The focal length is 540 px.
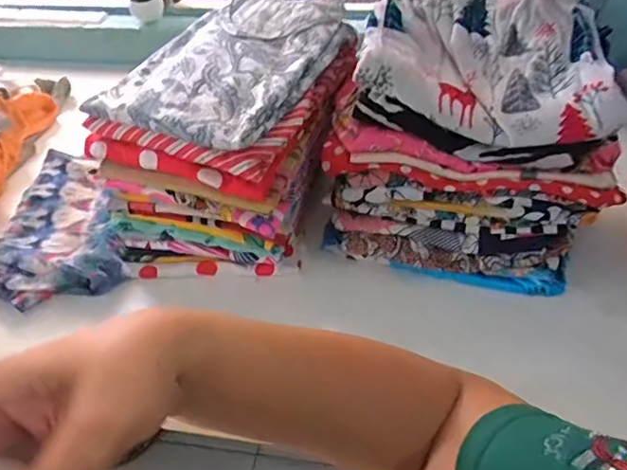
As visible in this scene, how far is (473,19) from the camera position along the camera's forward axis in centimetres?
53.6

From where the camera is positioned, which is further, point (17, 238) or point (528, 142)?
point (17, 238)

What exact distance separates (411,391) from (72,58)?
3.214 feet

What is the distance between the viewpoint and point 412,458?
349 mm

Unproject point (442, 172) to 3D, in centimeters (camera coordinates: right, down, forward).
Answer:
(11.9, -5.7, 50.4)

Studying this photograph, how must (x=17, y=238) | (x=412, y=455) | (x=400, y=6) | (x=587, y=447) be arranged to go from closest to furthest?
(x=587, y=447), (x=412, y=455), (x=400, y=6), (x=17, y=238)

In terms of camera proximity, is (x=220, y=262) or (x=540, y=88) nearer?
(x=540, y=88)

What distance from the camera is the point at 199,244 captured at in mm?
562

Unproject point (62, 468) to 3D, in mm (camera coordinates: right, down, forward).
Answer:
(-89, 83, 187)

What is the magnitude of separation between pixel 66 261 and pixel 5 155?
0.28m

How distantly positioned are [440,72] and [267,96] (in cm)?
16.5

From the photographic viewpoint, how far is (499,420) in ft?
1.06

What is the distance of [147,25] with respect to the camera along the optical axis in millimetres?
978

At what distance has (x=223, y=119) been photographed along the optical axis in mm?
458

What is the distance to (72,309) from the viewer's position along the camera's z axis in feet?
1.84

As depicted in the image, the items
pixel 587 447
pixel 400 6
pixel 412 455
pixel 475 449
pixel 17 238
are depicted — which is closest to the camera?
pixel 587 447

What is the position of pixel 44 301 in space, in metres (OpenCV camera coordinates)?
(-0.278, 0.070, 0.556)

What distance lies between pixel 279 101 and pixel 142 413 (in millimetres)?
334

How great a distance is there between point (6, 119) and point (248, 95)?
467mm

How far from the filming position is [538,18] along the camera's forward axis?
0.52 meters

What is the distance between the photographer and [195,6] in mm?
1048

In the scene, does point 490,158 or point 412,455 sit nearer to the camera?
point 412,455

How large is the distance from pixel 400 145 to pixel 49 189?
1.472 feet
